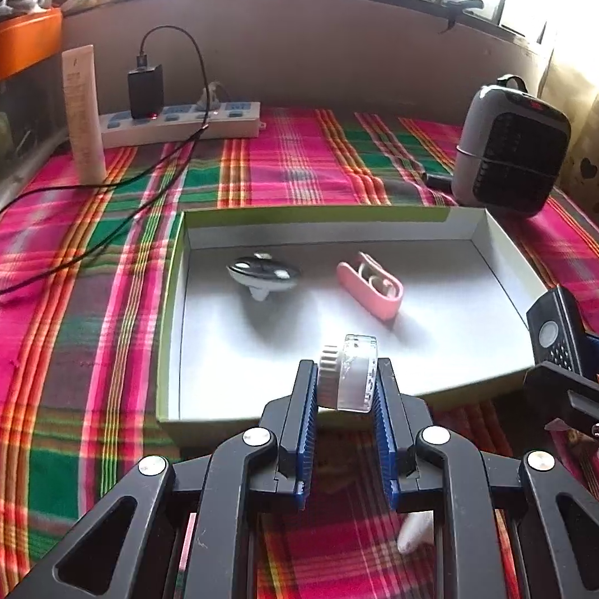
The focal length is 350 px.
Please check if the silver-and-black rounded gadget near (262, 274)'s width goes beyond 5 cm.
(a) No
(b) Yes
a
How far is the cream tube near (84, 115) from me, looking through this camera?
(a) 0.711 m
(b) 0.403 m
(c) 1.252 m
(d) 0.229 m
d
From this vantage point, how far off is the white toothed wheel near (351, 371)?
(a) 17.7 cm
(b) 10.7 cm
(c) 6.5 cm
b
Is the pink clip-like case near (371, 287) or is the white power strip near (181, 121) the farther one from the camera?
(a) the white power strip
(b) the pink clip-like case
a
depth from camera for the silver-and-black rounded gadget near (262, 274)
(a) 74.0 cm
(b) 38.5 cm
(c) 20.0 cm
c
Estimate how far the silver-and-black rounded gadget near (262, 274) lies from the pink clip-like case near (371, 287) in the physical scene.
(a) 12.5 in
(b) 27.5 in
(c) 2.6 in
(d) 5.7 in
c
